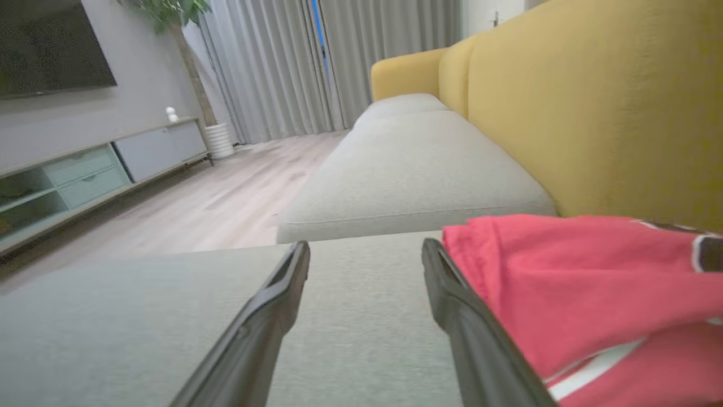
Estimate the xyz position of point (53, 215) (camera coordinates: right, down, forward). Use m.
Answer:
(-1.819, -0.060, 1.557)

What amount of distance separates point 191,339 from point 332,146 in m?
2.622

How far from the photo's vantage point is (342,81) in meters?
3.244

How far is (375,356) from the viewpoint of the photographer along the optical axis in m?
0.203

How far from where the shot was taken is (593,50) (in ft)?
1.287

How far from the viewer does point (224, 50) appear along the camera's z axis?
323.7cm

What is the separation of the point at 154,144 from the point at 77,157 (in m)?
0.576

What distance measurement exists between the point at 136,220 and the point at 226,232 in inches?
34.13

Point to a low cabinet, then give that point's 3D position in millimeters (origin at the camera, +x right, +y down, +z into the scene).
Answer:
(85, 170), at (-1747, -349, 1685)

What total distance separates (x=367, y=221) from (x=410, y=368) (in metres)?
0.344

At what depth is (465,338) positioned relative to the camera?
0.224ft

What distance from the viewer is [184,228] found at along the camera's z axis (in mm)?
1509

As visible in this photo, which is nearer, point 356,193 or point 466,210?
point 466,210

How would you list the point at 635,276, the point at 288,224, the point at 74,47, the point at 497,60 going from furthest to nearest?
the point at 74,47, the point at 497,60, the point at 288,224, the point at 635,276

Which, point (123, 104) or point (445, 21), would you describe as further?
point (445, 21)

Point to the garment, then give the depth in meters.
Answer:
[565,282], 0.162 meters

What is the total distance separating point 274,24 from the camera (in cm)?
304.7

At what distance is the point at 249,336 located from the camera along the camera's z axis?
6.8 cm

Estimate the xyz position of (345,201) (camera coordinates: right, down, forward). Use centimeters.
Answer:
(-3.2, -4.9, 55.9)
